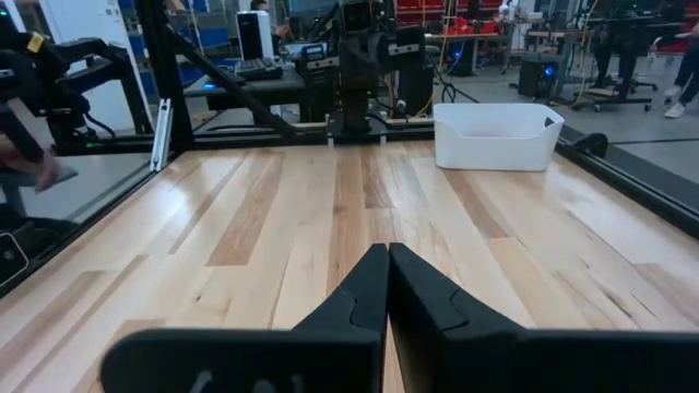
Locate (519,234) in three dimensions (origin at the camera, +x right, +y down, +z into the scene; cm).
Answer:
(19.7, 4.2, 41.3)

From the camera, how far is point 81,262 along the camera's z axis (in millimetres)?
398

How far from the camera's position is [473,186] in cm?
53.4

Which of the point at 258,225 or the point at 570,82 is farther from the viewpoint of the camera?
the point at 570,82

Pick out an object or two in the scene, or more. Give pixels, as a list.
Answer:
- white tray (497,133)

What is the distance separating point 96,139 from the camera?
80.6 cm

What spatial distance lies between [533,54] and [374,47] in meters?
4.004

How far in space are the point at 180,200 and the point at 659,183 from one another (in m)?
0.688

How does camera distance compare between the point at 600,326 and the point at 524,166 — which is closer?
the point at 600,326

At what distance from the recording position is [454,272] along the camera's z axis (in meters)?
0.355

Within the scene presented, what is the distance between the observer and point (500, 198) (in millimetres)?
494

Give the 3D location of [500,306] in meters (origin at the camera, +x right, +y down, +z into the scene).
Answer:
(0.132, 0.096, 0.312)

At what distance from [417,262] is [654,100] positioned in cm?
484.6

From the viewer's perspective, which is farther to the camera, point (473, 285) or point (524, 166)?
point (524, 166)

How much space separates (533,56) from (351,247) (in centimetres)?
415.2

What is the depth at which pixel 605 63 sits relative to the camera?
3578 millimetres

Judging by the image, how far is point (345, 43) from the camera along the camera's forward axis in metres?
0.513

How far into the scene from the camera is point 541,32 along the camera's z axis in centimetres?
373.6
